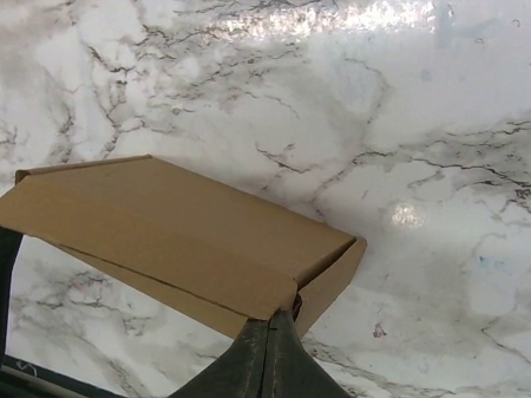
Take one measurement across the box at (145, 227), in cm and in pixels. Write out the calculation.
True span ≈ 14.3 cm
Edges: (17, 176), (332, 302)
Span in the image = √((332 - 17)² + (302 - 176)²) = 339 px
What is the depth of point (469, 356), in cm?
22.3
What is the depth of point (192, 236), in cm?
17.5
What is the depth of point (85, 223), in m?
0.180
